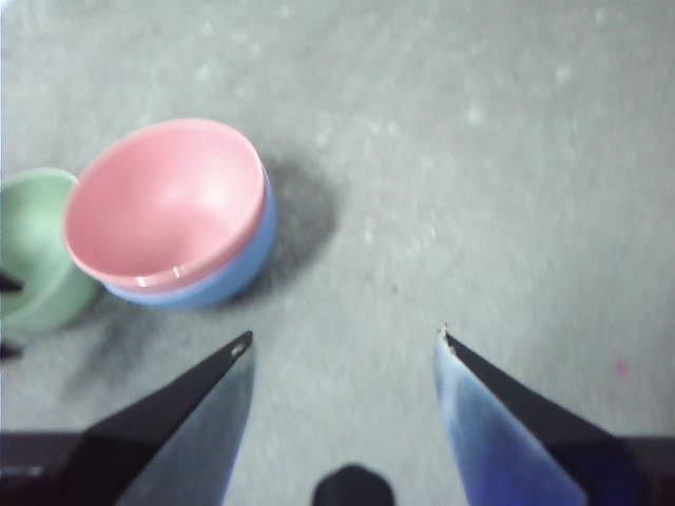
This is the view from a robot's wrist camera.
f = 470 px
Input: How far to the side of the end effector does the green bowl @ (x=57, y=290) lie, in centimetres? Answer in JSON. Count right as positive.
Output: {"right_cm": -22.0}
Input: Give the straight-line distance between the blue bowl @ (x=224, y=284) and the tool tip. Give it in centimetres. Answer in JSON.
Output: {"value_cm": 20.7}
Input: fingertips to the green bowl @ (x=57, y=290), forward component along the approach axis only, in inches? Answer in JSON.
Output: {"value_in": 8.5}
